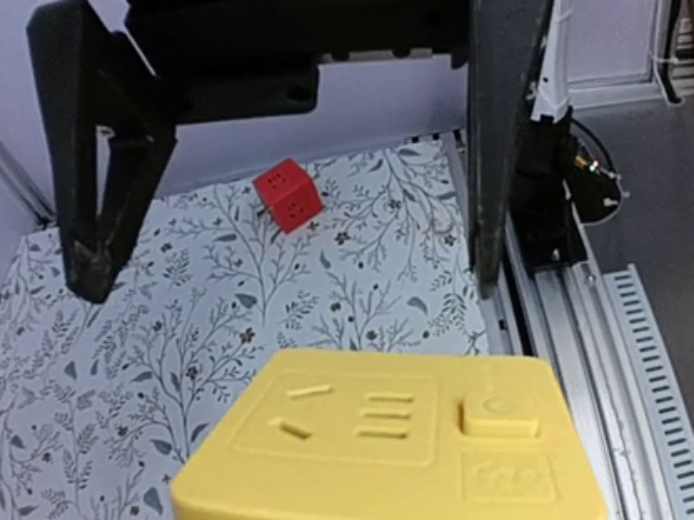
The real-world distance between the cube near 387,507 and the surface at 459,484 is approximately 11 mm.
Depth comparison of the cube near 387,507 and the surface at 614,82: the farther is the surface at 614,82.
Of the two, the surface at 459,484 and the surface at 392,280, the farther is the surface at 392,280.
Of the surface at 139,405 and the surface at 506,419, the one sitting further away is the surface at 139,405.
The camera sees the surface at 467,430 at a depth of 84 mm.
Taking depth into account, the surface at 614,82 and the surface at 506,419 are 787 mm apart.
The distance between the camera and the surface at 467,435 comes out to 84 mm.
